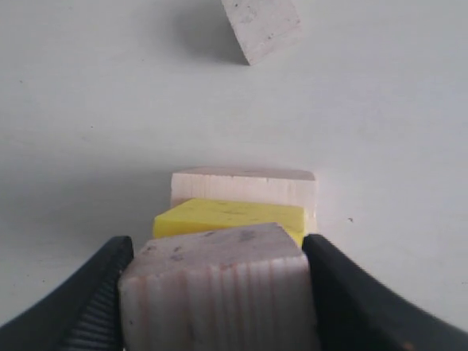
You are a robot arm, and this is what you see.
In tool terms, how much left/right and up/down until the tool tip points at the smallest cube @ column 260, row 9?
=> 3.0 cm to the right and 7.3 cm up
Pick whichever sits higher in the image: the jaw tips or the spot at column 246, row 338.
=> The jaw tips
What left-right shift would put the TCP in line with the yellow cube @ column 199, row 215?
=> 0.7 cm to the left
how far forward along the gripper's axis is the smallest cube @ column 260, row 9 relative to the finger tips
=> About 16.2 cm
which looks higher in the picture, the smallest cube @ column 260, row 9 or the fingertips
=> The smallest cube @ column 260, row 9
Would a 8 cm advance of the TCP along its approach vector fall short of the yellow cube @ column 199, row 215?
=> No
